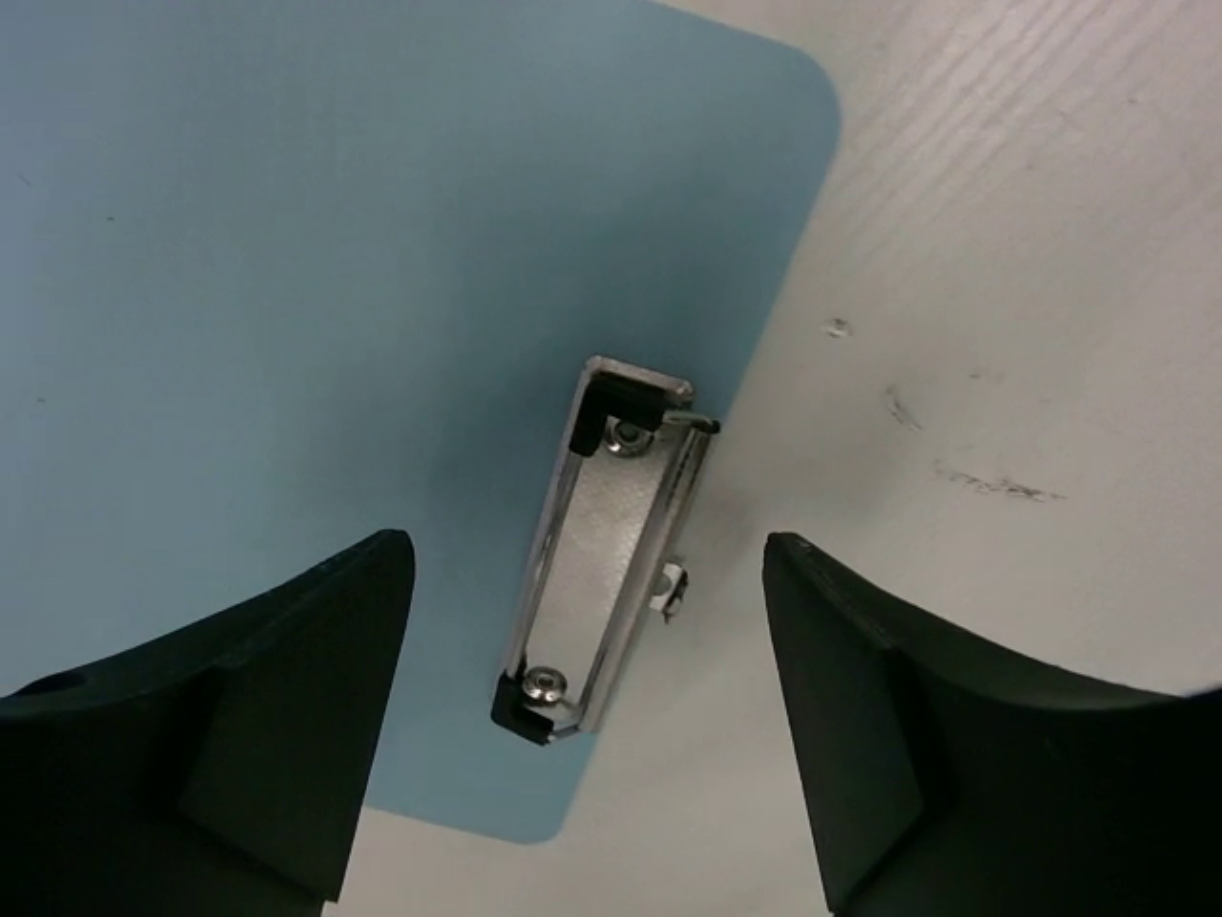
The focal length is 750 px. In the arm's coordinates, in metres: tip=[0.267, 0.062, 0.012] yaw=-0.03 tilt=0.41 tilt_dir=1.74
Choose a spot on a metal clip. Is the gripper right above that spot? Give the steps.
Metal clip: at (608, 554)
Spot straight below the gripper: (596, 508)
Gap right in the picture ≈ 0.002 m
Gap up in the picture ≈ -0.012 m
Picture right, in the arm's axes = (cos(yaw), sin(yaw)) = (cos(-0.03), sin(-0.03)) = (1.000, -0.030)
Picture up, in the arm's axes = (-sin(yaw), cos(yaw)) = (0.030, 1.000)
Move = gap right × picture right + gap up × picture up = 0.002 × (1.000, -0.030) + (-0.012) × (0.030, 1.000) = (0.002, -0.012) m
New position = tip + move = (0.267, 0.062) + (0.002, -0.012) = (0.269, 0.050) m
Distance to move = √(0.002² + (-0.012)²) = 0.012 m
Lined up (within 0.02 m)? 0.012 < 0.02, so yes
